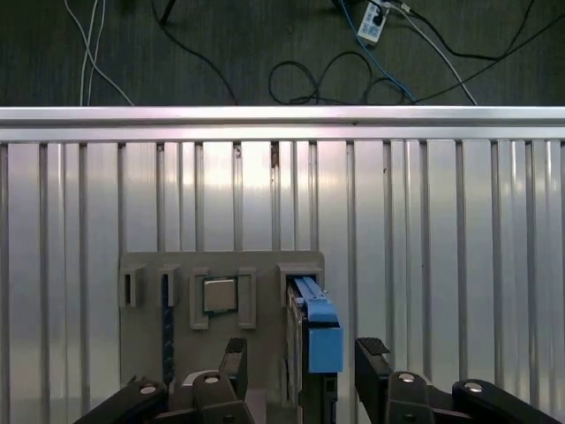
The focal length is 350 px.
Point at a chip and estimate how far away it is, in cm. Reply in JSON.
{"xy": [219, 295], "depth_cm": 34.8}
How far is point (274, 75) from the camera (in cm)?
122.3
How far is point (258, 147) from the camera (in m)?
0.37
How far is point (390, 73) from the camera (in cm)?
124.4
